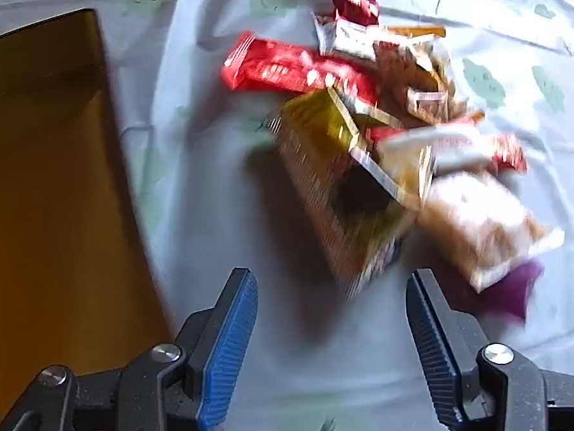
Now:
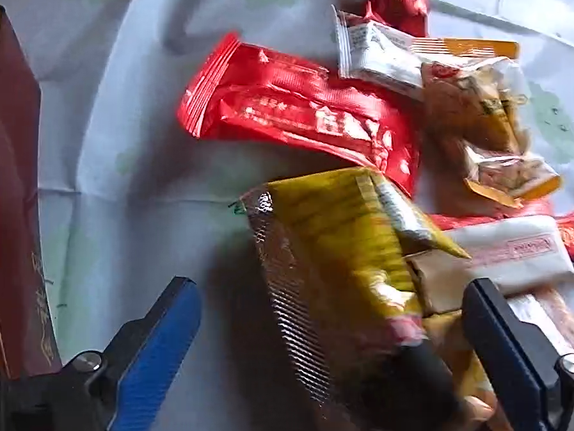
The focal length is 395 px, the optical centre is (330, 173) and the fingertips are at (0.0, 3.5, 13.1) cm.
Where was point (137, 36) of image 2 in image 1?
[181, 37]
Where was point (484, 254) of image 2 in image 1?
[424, 146]
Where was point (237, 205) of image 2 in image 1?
[262, 126]
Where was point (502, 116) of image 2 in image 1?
[433, 72]
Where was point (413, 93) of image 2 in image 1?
[371, 63]
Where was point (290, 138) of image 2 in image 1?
[292, 87]
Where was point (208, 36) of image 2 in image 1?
[229, 37]
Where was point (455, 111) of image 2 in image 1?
[400, 70]
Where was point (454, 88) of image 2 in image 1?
[397, 56]
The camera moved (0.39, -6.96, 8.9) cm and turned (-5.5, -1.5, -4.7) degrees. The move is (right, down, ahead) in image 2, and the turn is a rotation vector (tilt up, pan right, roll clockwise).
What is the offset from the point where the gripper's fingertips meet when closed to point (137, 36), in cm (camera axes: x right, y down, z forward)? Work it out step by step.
Match in image 1: (181, 37)
Lens distortion: too large to triangulate
Depth by eye: about 18.7 cm
Right of the camera: about -10.5 cm
Down from the camera: about -7.4 cm
Offset = (right, down, depth) - fingertips = (-10.5, -7.4, 18.7) - (0.0, 3.5, 13.1) = (-10.5, -10.9, 5.6) cm
Would closing now pinch that exact spot? no
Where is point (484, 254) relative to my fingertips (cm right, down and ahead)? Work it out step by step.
Match in image 1: (424, 146)
Lens distortion: noticeable, but triangulation still works here
Corrected for the turn = (424, 146) rotated by (5.5, 1.5, 4.7) degrees = (440, 116)
Parallax in y = 116 - 254 = -138 px
Pixels from centre = 116 - 173 = -57 px
Depth = (focal length * move down - pixels from centre * move ahead) / parallax = (395 * (-6.96) - (-57) * 8.9) / (-138) = (-2749.2 - (-507.3)) / (-138) = -2241.9 / (-138) = 16.2 cm
Right of the camera: about 6.8 cm
Down from the camera: about 3.6 cm
Offset = (right, down, depth) - fingertips = (6.8, 3.6, 16.2) - (0.0, 3.5, 13.1) = (6.8, 0.1, 3.1) cm
Would closing now pinch that exact spot? no
